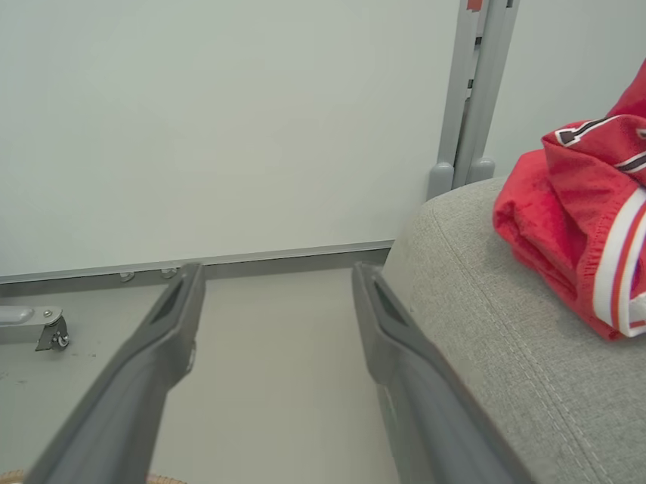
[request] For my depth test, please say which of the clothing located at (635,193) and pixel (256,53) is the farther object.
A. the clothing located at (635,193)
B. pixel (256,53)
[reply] B
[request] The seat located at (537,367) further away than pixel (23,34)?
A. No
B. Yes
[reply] A
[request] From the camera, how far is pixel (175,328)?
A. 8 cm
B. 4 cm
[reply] A
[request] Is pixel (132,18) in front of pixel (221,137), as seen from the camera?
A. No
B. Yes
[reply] B
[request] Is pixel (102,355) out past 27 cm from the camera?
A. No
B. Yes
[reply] B
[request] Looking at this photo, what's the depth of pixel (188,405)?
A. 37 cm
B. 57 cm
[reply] B
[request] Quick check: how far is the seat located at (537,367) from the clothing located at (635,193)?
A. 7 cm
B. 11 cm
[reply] B
